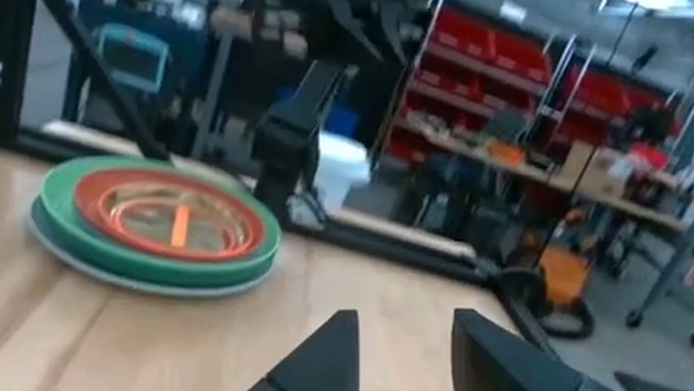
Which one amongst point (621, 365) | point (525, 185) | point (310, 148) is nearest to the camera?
point (310, 148)

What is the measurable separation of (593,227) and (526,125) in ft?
2.676

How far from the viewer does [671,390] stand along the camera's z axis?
2.642 m

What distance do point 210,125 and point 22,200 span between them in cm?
232.9

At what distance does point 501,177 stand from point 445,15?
1.167 meters

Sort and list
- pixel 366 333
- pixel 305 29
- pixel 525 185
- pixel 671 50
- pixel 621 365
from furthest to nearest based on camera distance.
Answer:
1. pixel 671 50
2. pixel 525 185
3. pixel 621 365
4. pixel 366 333
5. pixel 305 29

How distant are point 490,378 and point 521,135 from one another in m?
3.794

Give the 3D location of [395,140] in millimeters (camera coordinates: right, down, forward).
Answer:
(316, -354, 3581)

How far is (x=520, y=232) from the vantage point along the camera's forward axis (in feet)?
10.926

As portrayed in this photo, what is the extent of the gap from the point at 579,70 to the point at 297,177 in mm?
3640

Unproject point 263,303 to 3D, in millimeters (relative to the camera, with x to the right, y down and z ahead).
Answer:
(-86, 112, 550)

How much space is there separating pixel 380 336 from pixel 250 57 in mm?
2430

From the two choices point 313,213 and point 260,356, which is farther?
point 313,213

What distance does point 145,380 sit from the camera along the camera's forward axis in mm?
389

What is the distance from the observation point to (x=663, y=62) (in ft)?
14.841

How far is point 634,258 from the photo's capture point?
4043 millimetres

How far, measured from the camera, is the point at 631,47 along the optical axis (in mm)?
4531

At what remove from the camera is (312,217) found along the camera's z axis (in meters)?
0.776

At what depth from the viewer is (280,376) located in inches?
2.89

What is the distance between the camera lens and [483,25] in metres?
3.682

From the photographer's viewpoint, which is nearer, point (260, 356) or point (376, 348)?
point (260, 356)

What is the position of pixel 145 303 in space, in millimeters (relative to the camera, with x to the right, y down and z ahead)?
(-181, 97, 479)

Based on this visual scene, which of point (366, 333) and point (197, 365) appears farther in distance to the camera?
point (366, 333)
